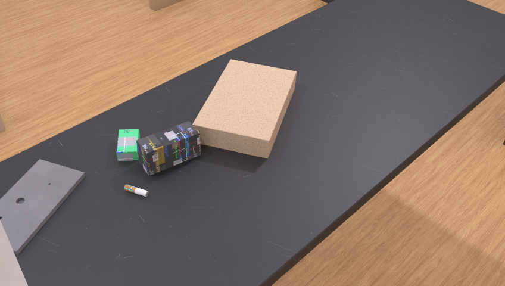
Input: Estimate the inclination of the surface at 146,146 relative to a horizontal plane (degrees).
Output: 0
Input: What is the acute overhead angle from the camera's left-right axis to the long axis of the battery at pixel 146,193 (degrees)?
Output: 20
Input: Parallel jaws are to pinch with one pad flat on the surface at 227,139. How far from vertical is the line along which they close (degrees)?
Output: 90
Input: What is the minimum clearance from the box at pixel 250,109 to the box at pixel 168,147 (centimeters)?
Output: 0.5
